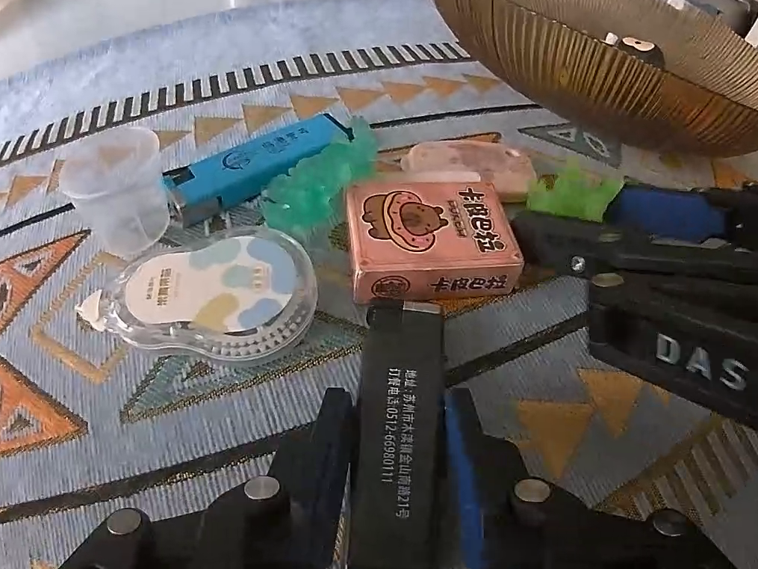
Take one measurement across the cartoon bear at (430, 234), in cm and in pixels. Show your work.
True span ≈ 5.5 cm
Edges: (349, 241), (511, 229)
Span in the image = √((511 - 349)² + (241 - 229)²) = 162 px
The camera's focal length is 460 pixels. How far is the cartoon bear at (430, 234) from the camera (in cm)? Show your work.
Distance = focal length · true span / span in the image = 460 · 5.5 / 162 = 15.6 cm
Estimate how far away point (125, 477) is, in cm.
10.6
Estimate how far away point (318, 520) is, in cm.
7.4
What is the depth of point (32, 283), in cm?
13.9
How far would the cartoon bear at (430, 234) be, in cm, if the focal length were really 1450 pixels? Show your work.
Distance = focal length · true span / span in the image = 1450 · 5.5 / 162 = 49.2 cm
